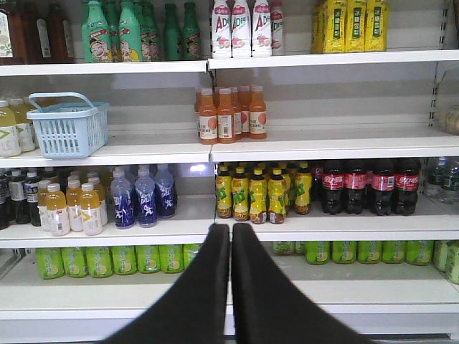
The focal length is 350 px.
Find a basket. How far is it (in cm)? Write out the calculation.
Position in the image: (68, 129)
Edges: (34, 126), (108, 124)
Span in the image = sqrt((108 - 34)**2 + (126 - 124)**2) = 74 px
Actual span ~ 25.5 cm
Depth = focal length * actual span / span in the image = 350 * 25.5 / 74 = 120.6 cm
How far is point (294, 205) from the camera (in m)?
1.381
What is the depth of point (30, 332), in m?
1.324
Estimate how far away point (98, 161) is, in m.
1.177
